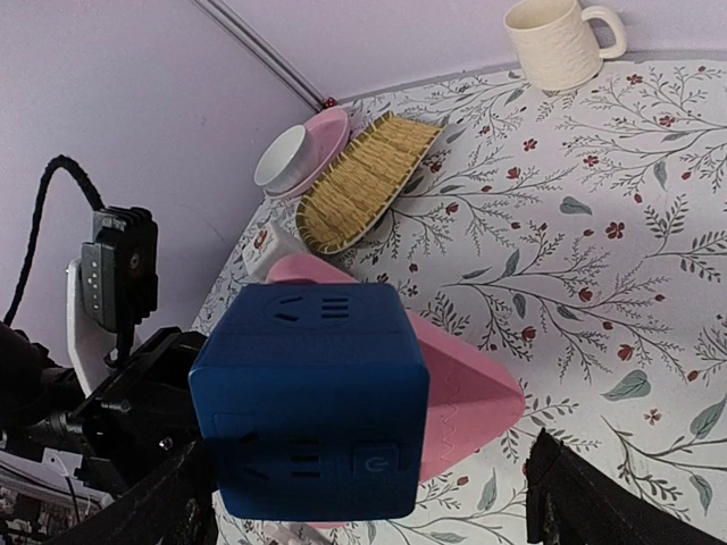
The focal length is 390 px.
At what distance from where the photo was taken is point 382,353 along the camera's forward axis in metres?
0.09

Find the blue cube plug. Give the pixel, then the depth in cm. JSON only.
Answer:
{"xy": [307, 397], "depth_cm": 8.5}

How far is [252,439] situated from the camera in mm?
89

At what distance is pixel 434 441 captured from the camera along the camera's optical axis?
0.16 meters

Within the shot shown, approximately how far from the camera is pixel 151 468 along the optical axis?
0.15m

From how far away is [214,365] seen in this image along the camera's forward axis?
0.279 ft

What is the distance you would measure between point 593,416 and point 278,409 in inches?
8.82

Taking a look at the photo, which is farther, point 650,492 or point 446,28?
point 446,28

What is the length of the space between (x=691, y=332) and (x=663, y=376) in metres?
0.04

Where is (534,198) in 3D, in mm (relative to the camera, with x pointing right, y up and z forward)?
(156, 67, 331)

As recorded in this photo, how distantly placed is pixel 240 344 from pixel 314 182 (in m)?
0.46

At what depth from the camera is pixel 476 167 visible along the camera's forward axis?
1.299 ft

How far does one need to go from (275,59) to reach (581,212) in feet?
2.23

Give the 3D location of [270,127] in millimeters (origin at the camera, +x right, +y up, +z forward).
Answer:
(-198, 300, 761)

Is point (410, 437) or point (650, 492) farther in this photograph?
point (650, 492)

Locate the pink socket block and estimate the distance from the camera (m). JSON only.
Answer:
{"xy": [466, 392], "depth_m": 0.156}

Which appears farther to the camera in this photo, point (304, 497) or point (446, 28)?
point (446, 28)

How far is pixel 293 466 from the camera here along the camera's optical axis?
0.09 meters

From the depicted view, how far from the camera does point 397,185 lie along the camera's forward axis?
409mm
